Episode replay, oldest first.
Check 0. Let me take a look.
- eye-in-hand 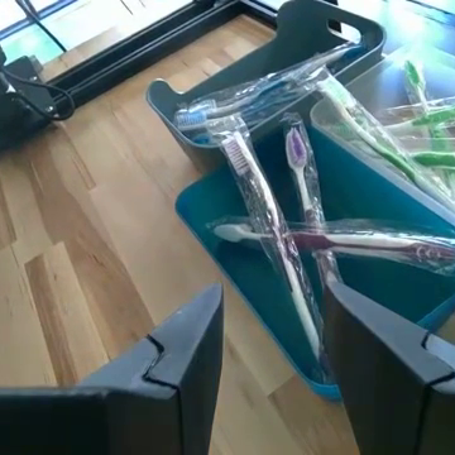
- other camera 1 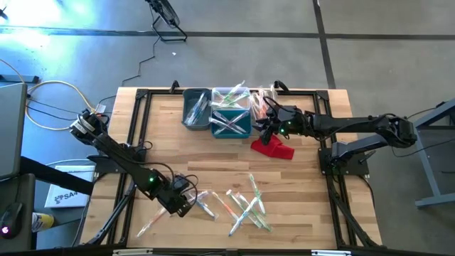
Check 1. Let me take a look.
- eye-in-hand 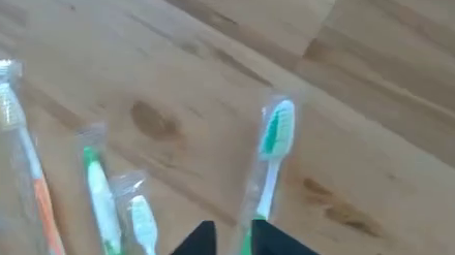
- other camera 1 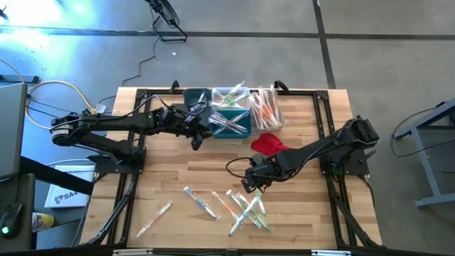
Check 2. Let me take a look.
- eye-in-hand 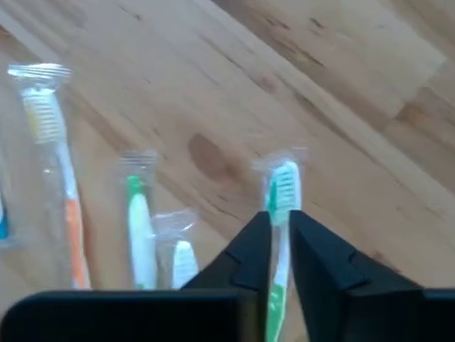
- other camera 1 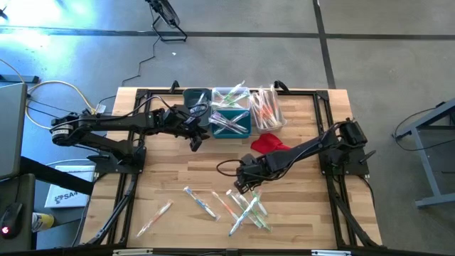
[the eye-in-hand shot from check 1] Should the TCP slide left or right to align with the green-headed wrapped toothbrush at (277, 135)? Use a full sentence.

For alignment with the green-headed wrapped toothbrush at (277, 135), the direction of travel is right.

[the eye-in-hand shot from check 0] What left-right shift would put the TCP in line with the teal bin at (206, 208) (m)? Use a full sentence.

The left-right offset of the teal bin at (206, 208) with respect to the end effector is 0.038 m left.

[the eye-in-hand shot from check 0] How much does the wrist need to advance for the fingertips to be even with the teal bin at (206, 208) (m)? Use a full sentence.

Moving straight along its axis, the tool tip reaches the level of the teal bin at (206, 208) after 0.218 m.

